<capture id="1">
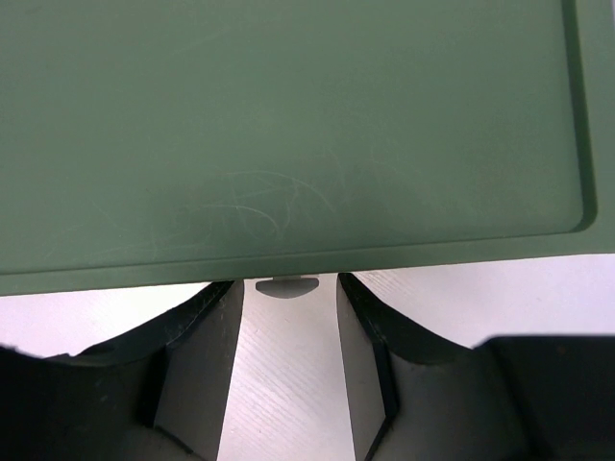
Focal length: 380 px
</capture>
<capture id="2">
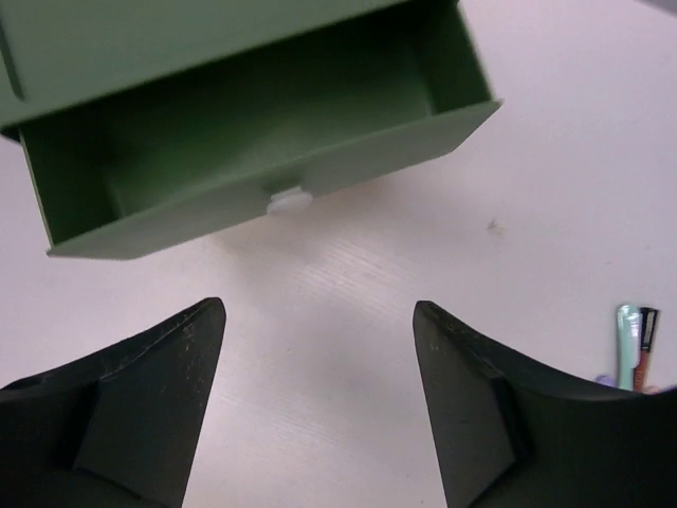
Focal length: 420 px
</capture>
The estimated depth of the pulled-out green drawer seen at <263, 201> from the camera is 20.0 centimetres.
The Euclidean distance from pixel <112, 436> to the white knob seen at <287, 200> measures 13.3 centimetres.
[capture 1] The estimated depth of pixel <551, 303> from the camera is 30.1 centimetres.
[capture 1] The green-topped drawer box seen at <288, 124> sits 9.7 centimetres from the camera.
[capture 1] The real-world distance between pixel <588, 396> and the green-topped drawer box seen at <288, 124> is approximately 8.3 centimetres.
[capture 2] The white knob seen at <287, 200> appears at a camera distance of 19.4 centimetres.
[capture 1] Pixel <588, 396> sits 3.1 centimetres from the camera.
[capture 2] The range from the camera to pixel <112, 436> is 7.7 centimetres.
